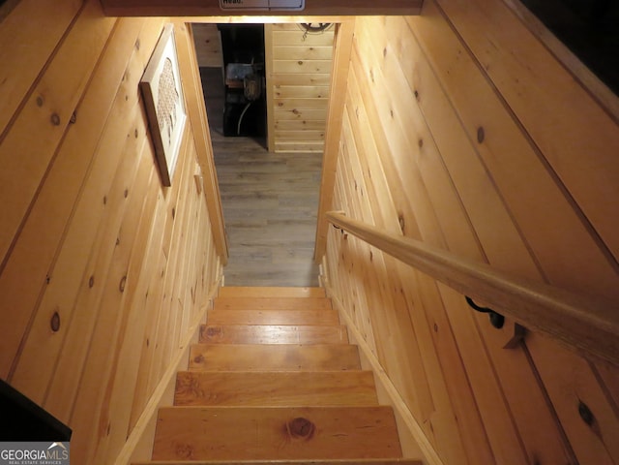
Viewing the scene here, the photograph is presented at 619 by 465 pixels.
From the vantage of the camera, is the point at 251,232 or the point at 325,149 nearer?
the point at 325,149

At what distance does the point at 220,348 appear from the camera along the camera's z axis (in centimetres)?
220

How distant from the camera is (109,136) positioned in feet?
3.65

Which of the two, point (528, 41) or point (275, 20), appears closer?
point (528, 41)

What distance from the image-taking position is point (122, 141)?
121 cm

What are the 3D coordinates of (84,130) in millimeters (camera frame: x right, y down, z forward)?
(-536, -243, 959)

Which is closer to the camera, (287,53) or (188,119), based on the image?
(188,119)

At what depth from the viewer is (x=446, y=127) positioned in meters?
1.03

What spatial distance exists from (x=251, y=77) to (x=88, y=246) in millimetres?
4375

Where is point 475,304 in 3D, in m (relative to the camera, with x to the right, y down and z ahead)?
(0.36, 0.15, 0.86)

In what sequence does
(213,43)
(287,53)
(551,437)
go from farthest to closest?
1. (213,43)
2. (287,53)
3. (551,437)

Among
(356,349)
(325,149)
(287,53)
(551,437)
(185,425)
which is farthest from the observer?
(287,53)

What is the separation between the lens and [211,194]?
3047 mm

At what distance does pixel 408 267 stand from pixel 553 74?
804 millimetres

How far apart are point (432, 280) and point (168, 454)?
42.2 inches

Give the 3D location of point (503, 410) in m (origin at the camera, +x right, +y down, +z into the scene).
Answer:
(0.39, 0.36, 0.82)

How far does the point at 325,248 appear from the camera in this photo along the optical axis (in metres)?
3.84

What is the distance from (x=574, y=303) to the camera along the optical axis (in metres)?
0.50

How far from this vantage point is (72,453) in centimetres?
89

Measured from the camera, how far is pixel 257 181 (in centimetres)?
484

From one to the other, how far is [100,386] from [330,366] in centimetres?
129

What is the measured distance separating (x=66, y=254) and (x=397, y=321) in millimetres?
1113

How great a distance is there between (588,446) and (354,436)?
1018 mm
